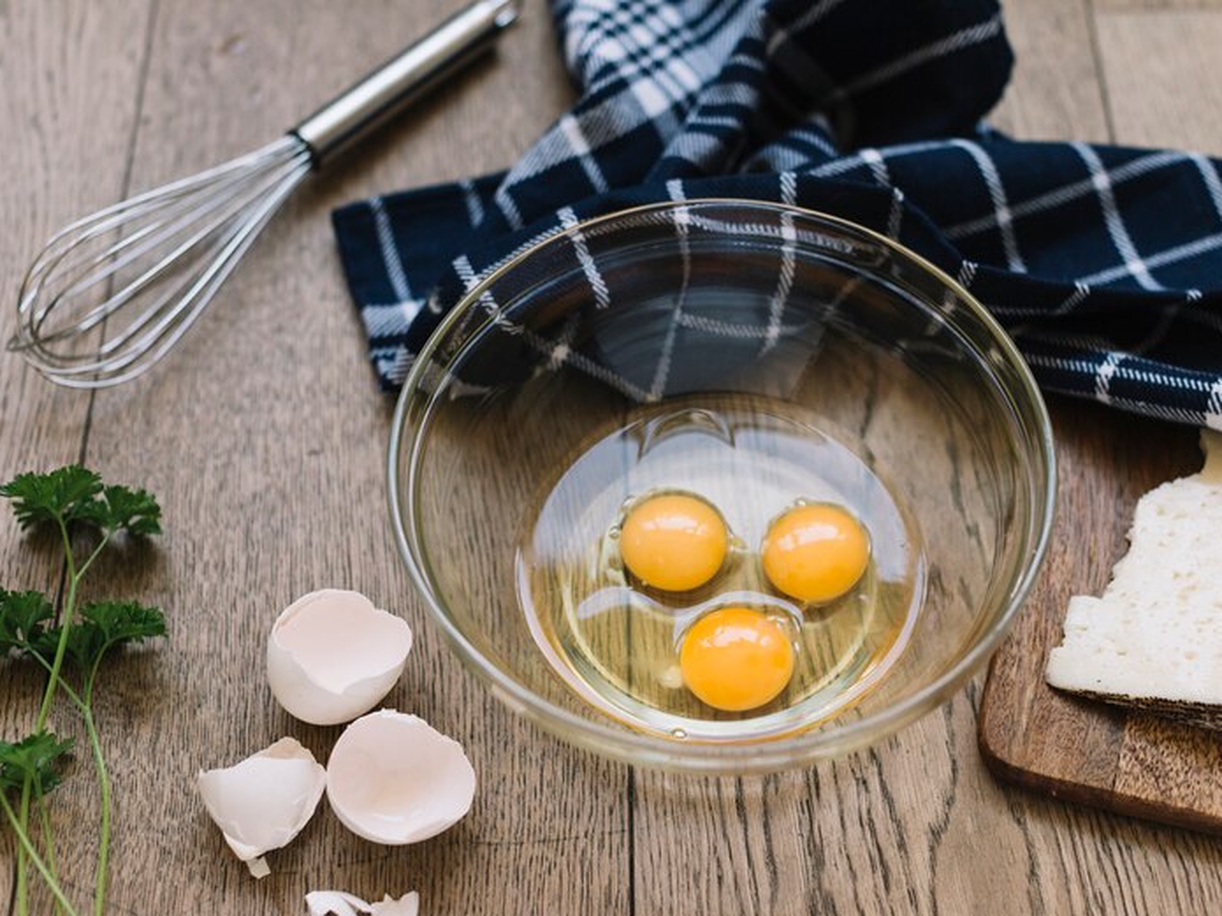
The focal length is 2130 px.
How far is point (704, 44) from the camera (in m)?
0.778
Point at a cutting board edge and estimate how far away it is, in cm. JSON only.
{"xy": [1196, 818], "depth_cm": 62.8}
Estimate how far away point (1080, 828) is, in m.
0.635
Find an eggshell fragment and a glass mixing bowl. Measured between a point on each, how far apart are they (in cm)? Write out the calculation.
Eggshell fragment: at (398, 779), depth ≈ 62.6 cm
Glass mixing bowl: at (711, 343), depth ≈ 70.2 cm
Offset across the image ≈ 16.1 cm
Depth offset = 70.2 - 62.6 = 7.6 cm
Total distance = √(offset across the image² + depth offset²) = √(16.1² + 7.6²) = 17.8 cm
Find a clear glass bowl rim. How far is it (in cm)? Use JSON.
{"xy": [720, 753], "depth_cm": 58.5}
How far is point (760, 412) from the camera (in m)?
0.702
